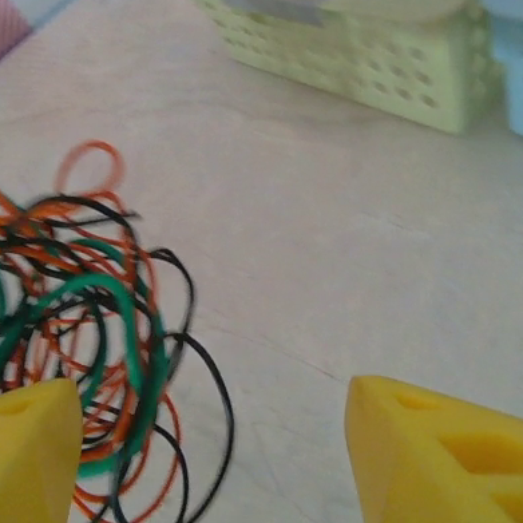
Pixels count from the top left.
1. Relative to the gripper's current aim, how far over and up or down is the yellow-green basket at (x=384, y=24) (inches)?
Right 3.1 inches and up 1.7 inches
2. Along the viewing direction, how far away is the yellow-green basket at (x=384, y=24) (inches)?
9.2 inches
